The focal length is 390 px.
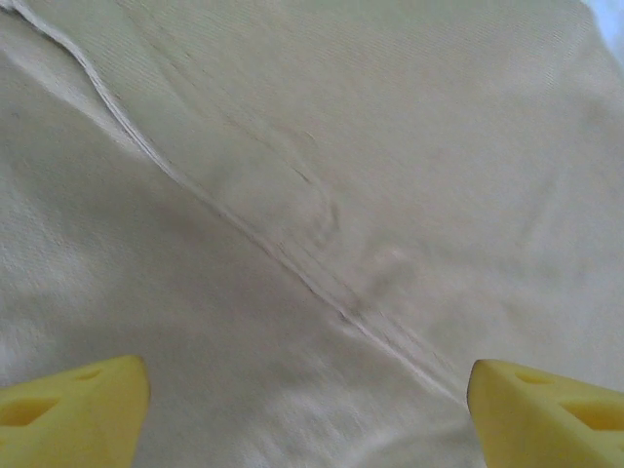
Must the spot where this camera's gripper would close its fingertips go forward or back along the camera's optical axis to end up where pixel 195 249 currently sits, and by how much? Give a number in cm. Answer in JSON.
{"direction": "forward", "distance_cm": 5.4}

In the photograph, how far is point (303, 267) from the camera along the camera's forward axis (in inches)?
6.52

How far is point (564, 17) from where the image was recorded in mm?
225

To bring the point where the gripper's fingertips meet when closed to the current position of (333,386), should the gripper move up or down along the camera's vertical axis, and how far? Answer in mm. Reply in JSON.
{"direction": "down", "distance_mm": 34}

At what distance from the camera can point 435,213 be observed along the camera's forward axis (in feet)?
0.634

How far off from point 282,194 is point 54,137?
0.083 meters

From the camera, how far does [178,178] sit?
0.144 meters

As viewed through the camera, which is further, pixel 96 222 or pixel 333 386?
pixel 333 386

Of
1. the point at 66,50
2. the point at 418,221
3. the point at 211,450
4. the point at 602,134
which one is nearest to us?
the point at 66,50

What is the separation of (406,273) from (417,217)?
2.8 centimetres

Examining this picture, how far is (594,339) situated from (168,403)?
266mm

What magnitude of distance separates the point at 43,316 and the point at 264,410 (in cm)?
9.2

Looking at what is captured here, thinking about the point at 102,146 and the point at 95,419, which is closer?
the point at 95,419

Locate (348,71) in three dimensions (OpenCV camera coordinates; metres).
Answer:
(0.019, -0.074, 0.170)

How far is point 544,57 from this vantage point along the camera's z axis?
0.723 ft

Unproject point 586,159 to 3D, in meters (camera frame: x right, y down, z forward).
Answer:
(0.178, -0.049, 0.240)

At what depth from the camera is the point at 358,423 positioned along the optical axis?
18.0 centimetres

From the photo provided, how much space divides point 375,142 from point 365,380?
4.40 inches

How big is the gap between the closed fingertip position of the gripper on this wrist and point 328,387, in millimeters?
87

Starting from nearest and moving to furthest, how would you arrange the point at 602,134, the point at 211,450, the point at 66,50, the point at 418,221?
1. the point at 66,50
2. the point at 211,450
3. the point at 418,221
4. the point at 602,134

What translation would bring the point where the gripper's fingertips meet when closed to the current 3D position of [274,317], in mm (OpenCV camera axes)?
(-14, -1, 68)

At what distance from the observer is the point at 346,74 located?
0.557ft

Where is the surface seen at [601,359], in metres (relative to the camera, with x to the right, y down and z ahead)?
(0.199, 0.082, 0.256)

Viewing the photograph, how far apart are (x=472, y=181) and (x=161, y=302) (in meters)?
0.163

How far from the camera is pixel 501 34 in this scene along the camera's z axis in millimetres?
206

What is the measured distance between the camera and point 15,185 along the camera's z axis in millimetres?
124
